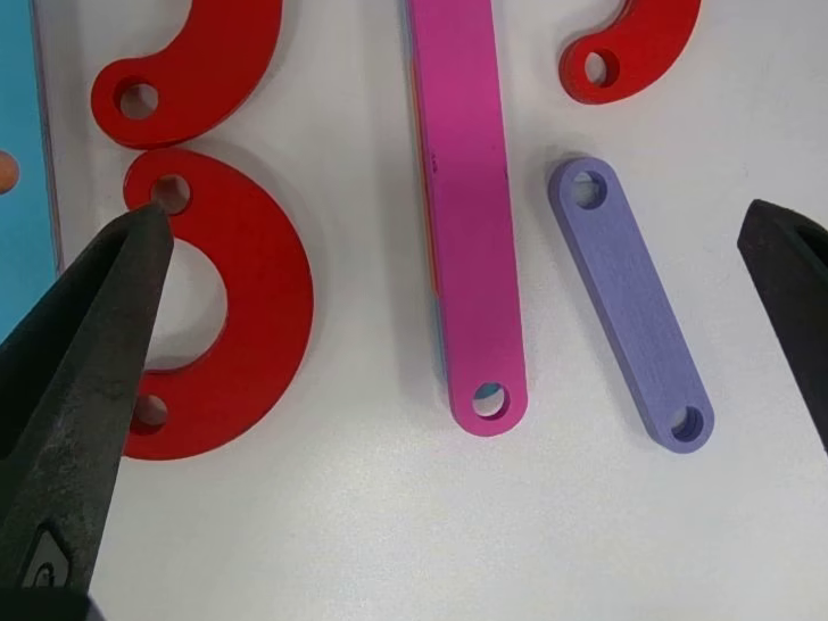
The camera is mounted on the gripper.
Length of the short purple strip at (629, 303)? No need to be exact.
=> 88 millimetres.
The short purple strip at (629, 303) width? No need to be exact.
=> 20 millimetres.
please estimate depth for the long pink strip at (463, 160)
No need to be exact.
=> 182 millimetres.
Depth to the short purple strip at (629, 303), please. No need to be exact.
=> 195 millimetres.
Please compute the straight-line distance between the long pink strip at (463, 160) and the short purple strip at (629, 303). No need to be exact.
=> 60 millimetres.
